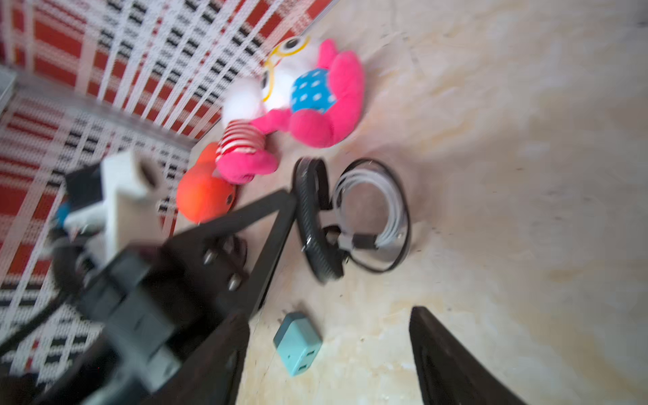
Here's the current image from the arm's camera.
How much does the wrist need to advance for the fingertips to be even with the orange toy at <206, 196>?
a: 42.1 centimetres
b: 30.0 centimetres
b
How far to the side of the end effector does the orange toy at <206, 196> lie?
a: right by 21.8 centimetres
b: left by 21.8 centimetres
b
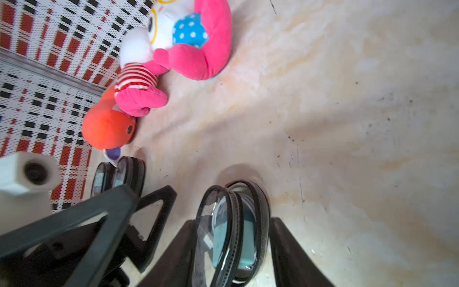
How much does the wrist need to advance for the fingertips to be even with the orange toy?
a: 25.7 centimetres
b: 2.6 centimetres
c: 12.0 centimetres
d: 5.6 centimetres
a
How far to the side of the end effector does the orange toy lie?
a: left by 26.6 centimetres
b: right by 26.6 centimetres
a
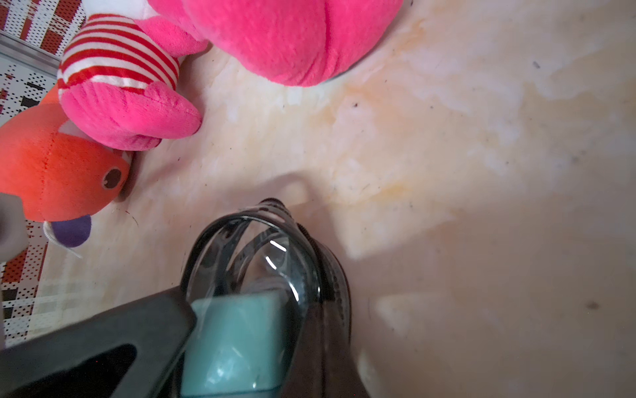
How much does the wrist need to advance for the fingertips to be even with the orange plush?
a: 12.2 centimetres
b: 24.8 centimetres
a
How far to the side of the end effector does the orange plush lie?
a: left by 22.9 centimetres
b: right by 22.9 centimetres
a
